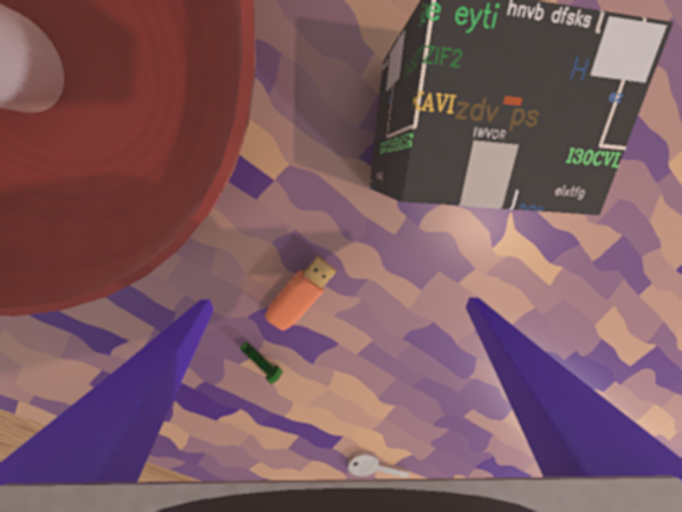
Looking through the camera, the key at (370, 464) is about 0.19 meters away.
The estimated depth of the box at (512, 104) from the camera is 0.07 meters.
The camera is separated from the bolt at (263, 363) by 0.15 meters.
The distance from the box at (512, 104) to the surface at (676, 74) is 0.13 meters.
Taking depth into account, the bolt at (263, 363) and the key at (370, 464) are 0.11 meters apart.
The plug at (299, 294) has a depth from the camera of 0.13 meters.
The direct distance between the surface at (368, 203) and the plug at (299, 294) works out to 0.06 meters.
Along the camera's viewing axis, the surface at (104, 163) is 0.11 meters out.
